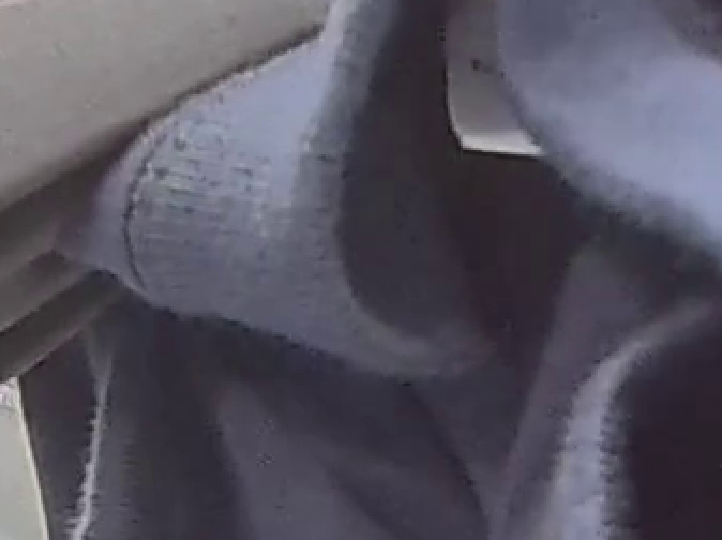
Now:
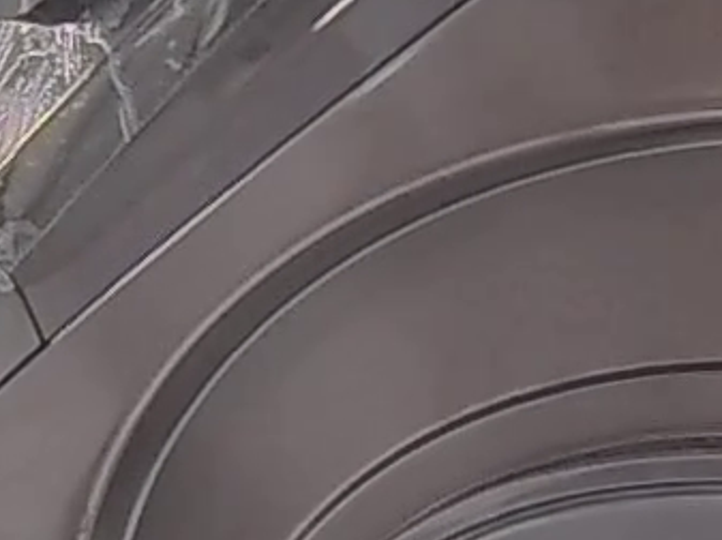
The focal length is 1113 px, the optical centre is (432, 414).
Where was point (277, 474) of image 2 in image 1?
out of view
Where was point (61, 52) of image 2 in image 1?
out of view
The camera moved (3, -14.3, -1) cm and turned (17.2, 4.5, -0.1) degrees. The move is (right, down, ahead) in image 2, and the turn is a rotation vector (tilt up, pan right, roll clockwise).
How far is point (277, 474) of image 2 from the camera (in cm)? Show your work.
In image 1: out of view, so can't triangulate
Depth by eye ≈ 27.9 cm
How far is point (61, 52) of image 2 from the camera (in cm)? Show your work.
In image 1: out of view, so can't triangulate
Depth by eye ≈ 24.3 cm
